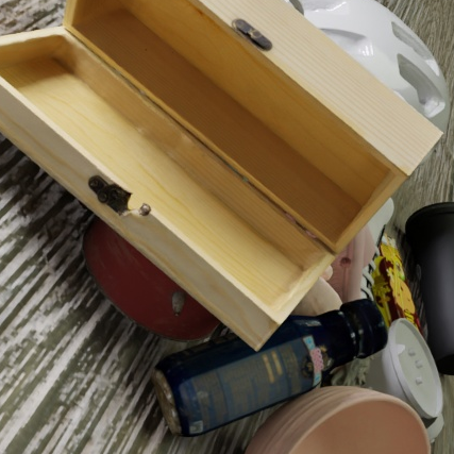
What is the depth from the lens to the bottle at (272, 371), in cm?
65.6
